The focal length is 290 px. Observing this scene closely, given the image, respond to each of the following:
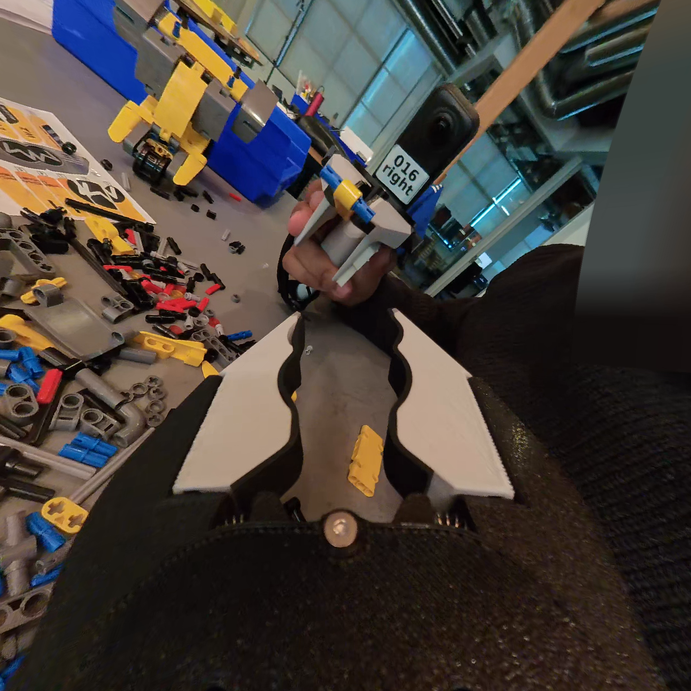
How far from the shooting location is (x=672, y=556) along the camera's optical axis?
0.14 meters

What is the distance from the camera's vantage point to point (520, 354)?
0.26m

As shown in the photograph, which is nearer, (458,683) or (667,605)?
(458,683)

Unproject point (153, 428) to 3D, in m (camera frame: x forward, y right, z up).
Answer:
(0.142, -0.094, -0.040)

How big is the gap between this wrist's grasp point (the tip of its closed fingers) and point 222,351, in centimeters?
9.9

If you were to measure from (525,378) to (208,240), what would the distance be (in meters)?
0.32

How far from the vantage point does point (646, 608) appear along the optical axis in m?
0.13

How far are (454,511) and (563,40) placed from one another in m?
3.31

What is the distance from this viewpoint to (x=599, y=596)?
47mm

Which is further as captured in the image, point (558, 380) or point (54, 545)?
point (558, 380)

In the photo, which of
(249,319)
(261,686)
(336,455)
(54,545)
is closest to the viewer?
(261,686)

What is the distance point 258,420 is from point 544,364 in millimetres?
243

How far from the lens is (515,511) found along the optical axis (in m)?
0.06

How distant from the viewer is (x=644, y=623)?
132mm

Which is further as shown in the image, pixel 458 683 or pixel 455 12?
pixel 455 12

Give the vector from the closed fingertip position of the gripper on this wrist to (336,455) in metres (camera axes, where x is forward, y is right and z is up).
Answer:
(0.065, -0.007, -0.097)

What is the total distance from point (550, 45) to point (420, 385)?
324.4cm

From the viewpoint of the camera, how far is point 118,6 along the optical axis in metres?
0.23

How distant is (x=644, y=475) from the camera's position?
15.4cm

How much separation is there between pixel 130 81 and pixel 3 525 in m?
0.48

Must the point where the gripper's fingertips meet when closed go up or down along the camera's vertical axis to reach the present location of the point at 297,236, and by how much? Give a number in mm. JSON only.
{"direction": "up", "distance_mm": 55}

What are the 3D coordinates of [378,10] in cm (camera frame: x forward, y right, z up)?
(469.6, 53.9, 543.0)

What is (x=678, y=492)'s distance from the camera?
0.467 feet

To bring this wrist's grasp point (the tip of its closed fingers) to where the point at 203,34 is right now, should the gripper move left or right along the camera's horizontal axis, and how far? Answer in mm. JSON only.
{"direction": "left", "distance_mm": 231}

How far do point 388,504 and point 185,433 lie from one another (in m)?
0.19

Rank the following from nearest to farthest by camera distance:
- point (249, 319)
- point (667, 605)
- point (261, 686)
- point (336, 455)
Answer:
point (261, 686)
point (667, 605)
point (336, 455)
point (249, 319)

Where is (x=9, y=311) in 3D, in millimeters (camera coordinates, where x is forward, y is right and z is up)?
(131, -152, 15)
